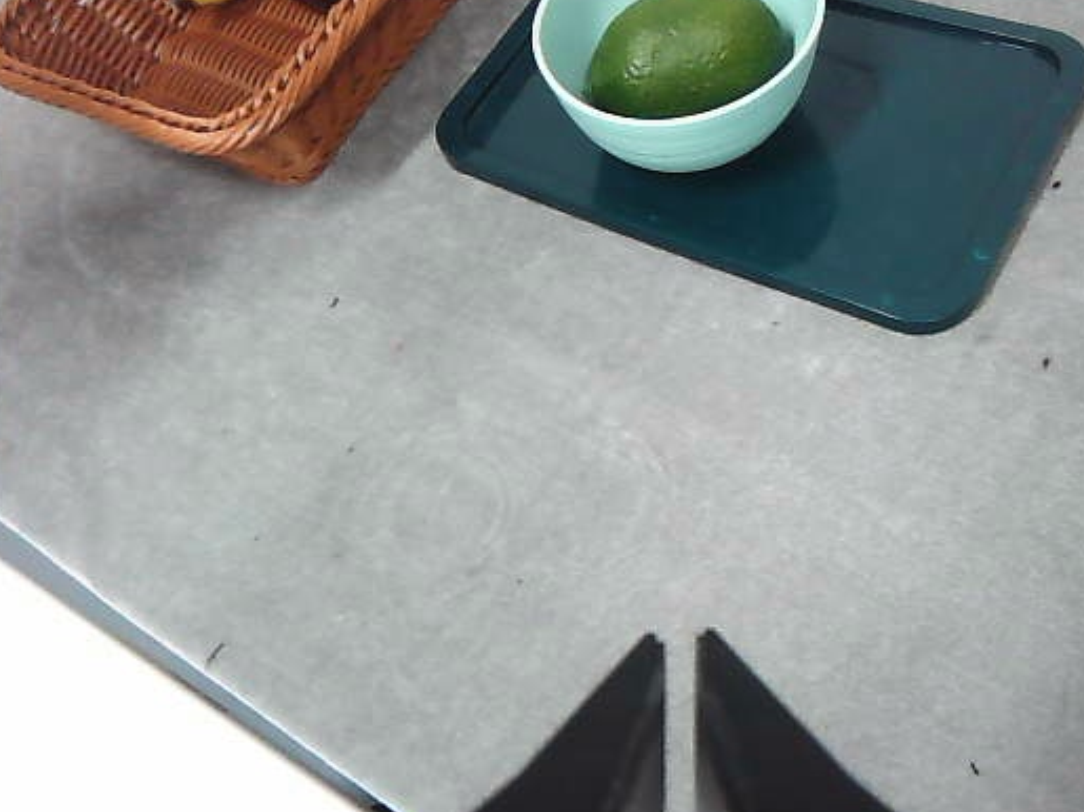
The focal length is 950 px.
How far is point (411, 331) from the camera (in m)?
0.410
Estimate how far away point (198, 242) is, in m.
0.454
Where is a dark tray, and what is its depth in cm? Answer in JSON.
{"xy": [933, 169], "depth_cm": 40.0}
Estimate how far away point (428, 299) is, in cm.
41.7
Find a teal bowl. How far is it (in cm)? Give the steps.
Location: (769, 108)
Edge pixels: (533, 53), (815, 53)
Apparent size = 815 - 533 = 282 px
Physical size ~ 11.2 cm
Distance from the camera = focal length * physical size / apparent size = 950 * 11.2 / 282 = 37.7 cm
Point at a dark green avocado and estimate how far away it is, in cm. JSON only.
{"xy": [691, 51], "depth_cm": 38.5}
